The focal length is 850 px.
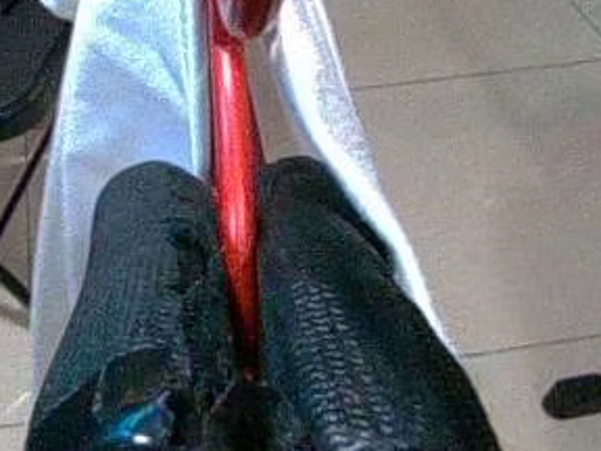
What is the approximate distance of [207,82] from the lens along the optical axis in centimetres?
10.5

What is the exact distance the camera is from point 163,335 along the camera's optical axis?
0.065 meters

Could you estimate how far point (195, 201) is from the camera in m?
0.084

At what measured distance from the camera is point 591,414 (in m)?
1.038

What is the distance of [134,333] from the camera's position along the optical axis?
0.065 metres

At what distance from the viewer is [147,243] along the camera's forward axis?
0.248 feet

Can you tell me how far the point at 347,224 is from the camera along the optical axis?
8.5 centimetres

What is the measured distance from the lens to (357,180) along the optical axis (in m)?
0.098

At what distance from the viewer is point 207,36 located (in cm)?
10.7

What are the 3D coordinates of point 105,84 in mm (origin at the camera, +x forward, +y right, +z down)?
(119, -28, -20)

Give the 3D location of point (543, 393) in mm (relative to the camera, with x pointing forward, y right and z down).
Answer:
(1051, 277, 189)

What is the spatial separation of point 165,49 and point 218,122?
0.025 m

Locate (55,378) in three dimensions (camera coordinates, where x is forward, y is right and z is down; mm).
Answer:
(66, -19, 12)

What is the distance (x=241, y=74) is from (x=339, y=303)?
39mm
